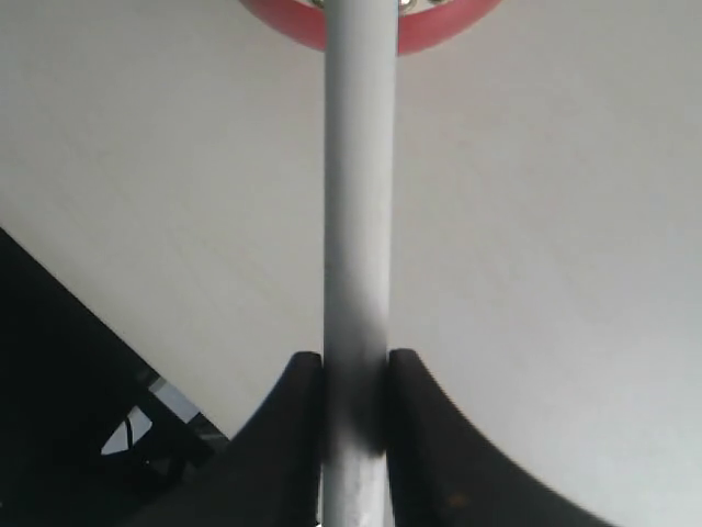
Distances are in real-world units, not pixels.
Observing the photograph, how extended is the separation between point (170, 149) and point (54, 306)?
0.372 ft

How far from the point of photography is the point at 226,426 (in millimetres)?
307

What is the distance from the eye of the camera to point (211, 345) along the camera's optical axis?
29.5 cm

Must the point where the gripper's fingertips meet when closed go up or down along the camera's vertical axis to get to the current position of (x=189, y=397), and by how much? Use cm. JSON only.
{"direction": "down", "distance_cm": 5.3}

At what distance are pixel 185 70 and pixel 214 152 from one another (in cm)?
4.0

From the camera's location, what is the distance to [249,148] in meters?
0.271

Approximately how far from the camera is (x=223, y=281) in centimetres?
28.7

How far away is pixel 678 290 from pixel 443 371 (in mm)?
128

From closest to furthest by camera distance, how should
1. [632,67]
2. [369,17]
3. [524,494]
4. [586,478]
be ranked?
1. [524,494]
2. [369,17]
3. [632,67]
4. [586,478]

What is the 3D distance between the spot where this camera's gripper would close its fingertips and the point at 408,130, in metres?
0.175

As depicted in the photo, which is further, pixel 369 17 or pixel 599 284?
pixel 599 284

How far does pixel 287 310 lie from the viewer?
11.41 inches

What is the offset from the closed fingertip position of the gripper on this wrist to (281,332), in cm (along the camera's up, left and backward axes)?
(-1.5, 3.8, -17.3)

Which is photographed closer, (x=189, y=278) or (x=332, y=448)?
(x=332, y=448)

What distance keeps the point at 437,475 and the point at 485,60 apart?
0.751 feet

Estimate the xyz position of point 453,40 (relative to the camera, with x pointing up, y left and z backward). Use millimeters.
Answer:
(96, -50, -259)

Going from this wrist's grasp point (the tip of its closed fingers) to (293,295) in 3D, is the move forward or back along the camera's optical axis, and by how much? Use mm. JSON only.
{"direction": "forward", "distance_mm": 168}

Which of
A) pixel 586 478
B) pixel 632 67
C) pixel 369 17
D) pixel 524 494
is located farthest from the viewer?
pixel 586 478

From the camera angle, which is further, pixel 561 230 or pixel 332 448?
pixel 561 230

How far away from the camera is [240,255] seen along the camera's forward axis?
11.16 inches

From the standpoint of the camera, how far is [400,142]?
269 millimetres

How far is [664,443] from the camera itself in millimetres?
303

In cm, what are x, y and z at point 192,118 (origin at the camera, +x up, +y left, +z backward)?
(6.1, 7.7, -26.8)

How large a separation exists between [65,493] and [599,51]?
0.398 m

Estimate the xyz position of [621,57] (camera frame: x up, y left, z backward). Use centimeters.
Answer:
(8.8, -12.9, -26.0)

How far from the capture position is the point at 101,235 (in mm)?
282

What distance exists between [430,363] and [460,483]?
0.230 meters
